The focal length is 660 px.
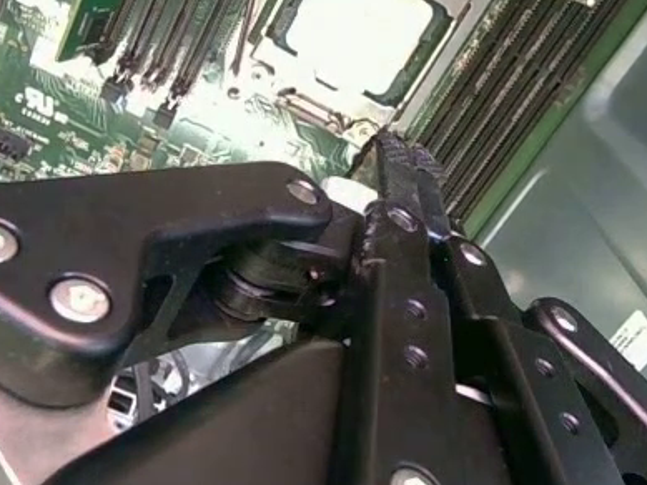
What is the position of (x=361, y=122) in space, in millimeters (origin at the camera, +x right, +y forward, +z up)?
(15, 254, 47)

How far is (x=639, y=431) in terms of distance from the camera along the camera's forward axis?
100 millimetres

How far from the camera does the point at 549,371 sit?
93 millimetres

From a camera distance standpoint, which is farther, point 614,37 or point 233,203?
point 614,37

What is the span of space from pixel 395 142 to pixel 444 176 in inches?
4.44

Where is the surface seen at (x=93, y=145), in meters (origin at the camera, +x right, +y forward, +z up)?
(-0.092, 0.266, 0.039)

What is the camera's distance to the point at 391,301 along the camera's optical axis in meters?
0.092

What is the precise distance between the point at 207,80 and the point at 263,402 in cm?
19.7

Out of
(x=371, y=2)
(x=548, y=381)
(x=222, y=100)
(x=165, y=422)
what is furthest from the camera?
(x=222, y=100)

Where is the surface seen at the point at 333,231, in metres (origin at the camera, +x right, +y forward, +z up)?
(0.002, 0.118, 0.002)

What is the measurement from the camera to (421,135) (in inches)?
10.22

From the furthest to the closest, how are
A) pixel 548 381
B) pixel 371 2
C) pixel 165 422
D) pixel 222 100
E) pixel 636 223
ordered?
1. pixel 222 100
2. pixel 371 2
3. pixel 636 223
4. pixel 548 381
5. pixel 165 422

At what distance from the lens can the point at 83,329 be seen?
0.221 ft

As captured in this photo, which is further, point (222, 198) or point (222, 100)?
point (222, 100)

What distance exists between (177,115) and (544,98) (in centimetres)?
14.3

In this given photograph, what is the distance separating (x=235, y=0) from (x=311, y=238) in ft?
0.507

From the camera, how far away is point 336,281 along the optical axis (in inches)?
4.50

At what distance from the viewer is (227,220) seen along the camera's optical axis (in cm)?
9.6

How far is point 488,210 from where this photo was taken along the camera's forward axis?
27.7cm

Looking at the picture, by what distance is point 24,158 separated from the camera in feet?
0.883

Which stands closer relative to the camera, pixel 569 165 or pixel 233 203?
pixel 233 203

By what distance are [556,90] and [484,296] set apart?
0.162 meters
